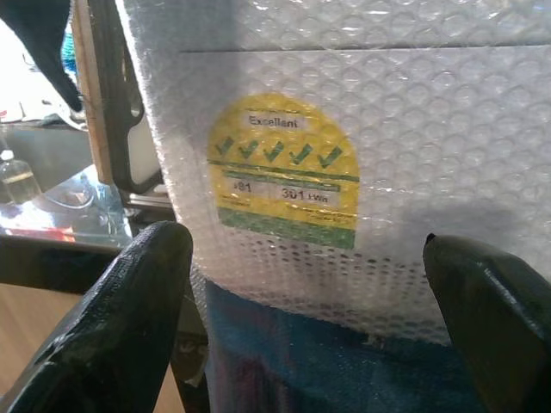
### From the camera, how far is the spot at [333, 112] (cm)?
14.7 cm from the camera.

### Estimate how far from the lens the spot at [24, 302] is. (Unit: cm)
Close to 49.8 cm.

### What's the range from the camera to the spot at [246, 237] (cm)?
Maybe 21.4 cm.

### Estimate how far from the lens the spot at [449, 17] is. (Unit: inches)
4.7 in from the camera.

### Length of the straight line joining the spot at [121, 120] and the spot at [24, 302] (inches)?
Estimated: 13.4 in.

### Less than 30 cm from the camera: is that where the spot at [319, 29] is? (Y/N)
Y

